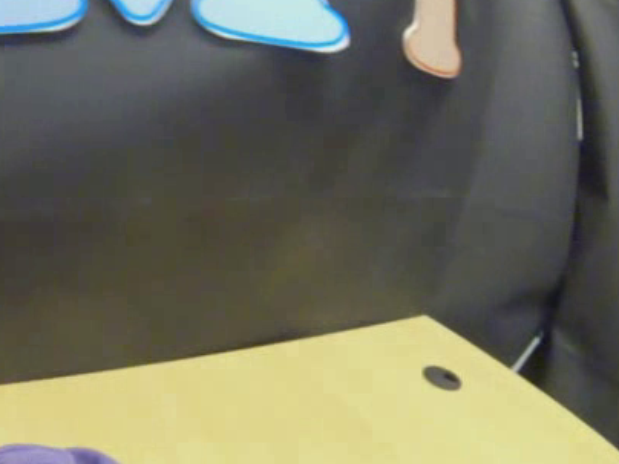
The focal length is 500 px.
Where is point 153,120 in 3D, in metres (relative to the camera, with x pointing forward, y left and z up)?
(0.415, 0.129, 0.116)

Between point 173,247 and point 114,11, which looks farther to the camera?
point 173,247

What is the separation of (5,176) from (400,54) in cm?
46.4

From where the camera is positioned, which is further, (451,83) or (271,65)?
(451,83)

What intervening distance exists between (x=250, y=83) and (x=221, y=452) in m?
0.381

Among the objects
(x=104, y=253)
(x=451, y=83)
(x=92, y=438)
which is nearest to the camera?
(x=92, y=438)

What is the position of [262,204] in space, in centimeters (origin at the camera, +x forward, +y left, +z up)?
(51.4, 4.8, 3.2)

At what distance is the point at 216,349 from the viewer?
1.811 ft

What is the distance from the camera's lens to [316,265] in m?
0.591

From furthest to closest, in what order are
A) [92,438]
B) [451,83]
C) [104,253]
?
1. [451,83]
2. [104,253]
3. [92,438]

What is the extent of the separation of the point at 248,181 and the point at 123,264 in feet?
0.518

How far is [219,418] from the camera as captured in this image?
416mm

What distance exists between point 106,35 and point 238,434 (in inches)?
16.20

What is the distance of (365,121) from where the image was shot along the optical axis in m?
0.557

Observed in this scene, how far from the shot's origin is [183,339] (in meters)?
0.519

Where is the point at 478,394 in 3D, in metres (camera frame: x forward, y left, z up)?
(0.573, -0.233, -0.205)

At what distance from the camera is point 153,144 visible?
42.3cm

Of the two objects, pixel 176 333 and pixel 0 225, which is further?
pixel 176 333

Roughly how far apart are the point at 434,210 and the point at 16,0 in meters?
0.564

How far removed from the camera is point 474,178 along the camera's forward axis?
2.329 feet

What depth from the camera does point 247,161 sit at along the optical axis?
48.5 cm

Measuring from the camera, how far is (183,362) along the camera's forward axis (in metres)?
0.493

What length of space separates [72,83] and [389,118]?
35.9 cm
